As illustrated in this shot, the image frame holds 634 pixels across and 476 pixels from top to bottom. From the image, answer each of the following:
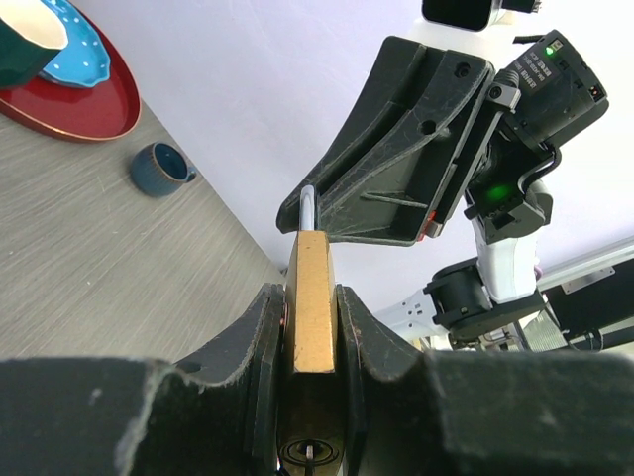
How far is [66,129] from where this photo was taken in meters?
0.571

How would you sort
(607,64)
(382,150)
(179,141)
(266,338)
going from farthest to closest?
(179,141) → (607,64) → (382,150) → (266,338)

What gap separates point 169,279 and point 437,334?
0.419m

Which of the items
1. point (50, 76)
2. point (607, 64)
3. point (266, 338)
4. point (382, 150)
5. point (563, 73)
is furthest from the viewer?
point (607, 64)

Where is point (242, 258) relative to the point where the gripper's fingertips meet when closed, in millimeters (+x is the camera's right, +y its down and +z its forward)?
(-155, 20, 665)

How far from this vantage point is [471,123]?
193 millimetres

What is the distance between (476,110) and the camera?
19.1 cm

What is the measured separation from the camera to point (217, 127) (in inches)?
32.04

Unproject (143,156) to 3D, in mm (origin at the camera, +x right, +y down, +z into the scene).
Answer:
(-286, -137, 632)

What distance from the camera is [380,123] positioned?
0.191 meters

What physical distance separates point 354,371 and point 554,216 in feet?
2.811

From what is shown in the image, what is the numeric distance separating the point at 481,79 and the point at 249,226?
775 mm

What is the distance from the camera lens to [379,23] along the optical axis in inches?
26.47

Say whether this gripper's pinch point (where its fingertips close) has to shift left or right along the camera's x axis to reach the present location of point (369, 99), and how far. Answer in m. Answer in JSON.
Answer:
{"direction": "right", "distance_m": 0.029}

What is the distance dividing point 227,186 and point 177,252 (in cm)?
25.9

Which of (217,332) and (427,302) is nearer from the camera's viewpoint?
(427,302)

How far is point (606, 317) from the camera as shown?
0.881 meters

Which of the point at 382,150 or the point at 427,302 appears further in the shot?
the point at 427,302

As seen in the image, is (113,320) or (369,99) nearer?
(369,99)

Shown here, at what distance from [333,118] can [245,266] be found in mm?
348

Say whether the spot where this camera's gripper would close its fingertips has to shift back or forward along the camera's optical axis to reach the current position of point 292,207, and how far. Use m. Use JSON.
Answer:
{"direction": "forward", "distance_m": 0.043}

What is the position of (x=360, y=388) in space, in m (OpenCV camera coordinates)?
(0.009, 0.030, 0.079)

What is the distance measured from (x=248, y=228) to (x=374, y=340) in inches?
33.44

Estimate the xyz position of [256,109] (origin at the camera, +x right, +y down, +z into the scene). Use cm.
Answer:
(-12.5, -26.3, 78.3)

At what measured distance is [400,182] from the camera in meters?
0.204

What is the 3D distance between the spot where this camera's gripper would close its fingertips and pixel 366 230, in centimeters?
7.0

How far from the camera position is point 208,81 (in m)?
0.772
